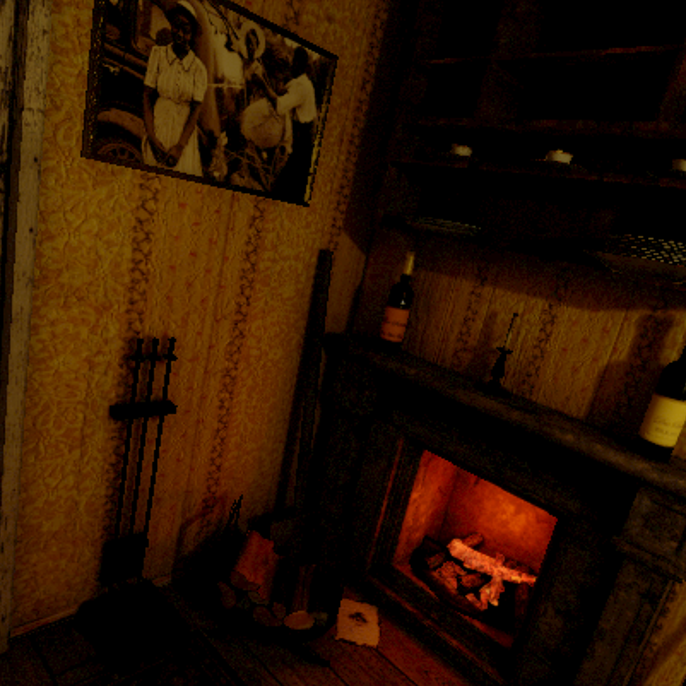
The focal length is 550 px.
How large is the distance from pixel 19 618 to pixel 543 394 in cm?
221

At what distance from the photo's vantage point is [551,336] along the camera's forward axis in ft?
7.24

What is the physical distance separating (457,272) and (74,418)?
168 cm

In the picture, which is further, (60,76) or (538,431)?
(538,431)

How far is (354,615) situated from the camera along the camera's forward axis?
2.57 m

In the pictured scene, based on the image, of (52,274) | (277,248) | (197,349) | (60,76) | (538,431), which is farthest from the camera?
(277,248)

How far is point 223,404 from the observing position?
239 centimetres

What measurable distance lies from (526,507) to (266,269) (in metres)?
1.75

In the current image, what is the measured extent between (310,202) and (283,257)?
0.27 metres

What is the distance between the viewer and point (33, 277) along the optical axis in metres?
1.61

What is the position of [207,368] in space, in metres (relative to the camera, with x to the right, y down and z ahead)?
(-0.58, 0.11, 2.27)

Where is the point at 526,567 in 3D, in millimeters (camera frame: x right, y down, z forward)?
(887, 1109, 2726)

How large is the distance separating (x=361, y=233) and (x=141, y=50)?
1297 millimetres

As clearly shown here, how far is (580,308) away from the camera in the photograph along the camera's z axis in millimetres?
2138

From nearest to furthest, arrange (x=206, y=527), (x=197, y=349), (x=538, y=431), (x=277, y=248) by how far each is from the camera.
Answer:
(x=538, y=431) < (x=197, y=349) < (x=277, y=248) < (x=206, y=527)

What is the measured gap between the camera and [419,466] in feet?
8.81

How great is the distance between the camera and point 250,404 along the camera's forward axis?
2510mm

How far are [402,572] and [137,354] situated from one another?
173 centimetres

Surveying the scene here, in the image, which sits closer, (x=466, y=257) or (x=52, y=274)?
(x=52, y=274)

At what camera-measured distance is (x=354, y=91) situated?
242 centimetres

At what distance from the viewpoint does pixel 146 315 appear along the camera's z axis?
6.51 ft

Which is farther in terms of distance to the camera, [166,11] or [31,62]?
[166,11]

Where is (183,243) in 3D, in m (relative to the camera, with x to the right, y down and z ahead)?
(-0.60, -0.37, 2.02)
